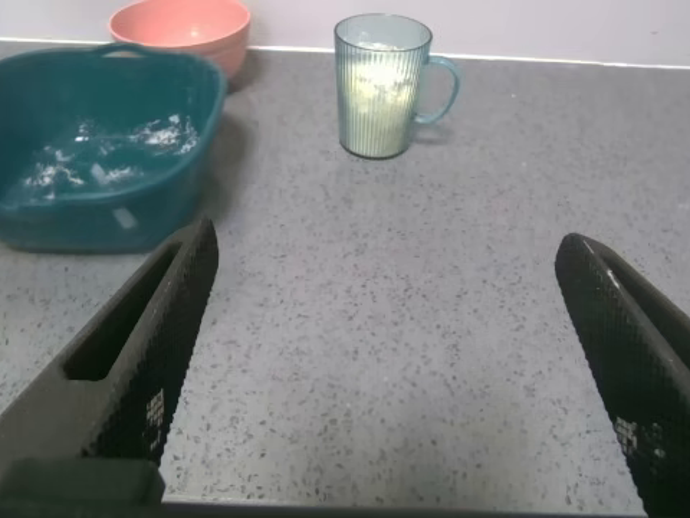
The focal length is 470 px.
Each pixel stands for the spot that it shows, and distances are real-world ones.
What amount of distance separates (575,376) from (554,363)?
15 mm

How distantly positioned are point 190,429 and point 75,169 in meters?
0.264

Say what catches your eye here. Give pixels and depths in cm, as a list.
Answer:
- cup [384,87]: 39.7 cm

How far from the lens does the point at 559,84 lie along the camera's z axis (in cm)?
58.1

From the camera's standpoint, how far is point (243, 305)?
13.10 inches

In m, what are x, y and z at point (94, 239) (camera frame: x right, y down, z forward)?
(-0.179, -0.014, 0.334)

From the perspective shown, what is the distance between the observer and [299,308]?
33.2cm

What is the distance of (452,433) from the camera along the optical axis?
0.272 metres

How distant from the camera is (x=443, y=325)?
325 mm

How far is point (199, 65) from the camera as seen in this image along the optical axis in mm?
391

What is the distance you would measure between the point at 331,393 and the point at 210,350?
0.280ft

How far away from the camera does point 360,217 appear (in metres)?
0.399

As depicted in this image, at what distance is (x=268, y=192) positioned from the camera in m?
0.420

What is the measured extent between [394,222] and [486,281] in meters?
0.091

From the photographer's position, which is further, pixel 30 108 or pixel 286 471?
pixel 30 108

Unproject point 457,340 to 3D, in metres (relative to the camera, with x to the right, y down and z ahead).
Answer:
(0.077, 0.055, 0.317)

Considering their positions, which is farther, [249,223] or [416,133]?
[416,133]

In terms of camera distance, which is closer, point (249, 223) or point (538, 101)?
point (249, 223)
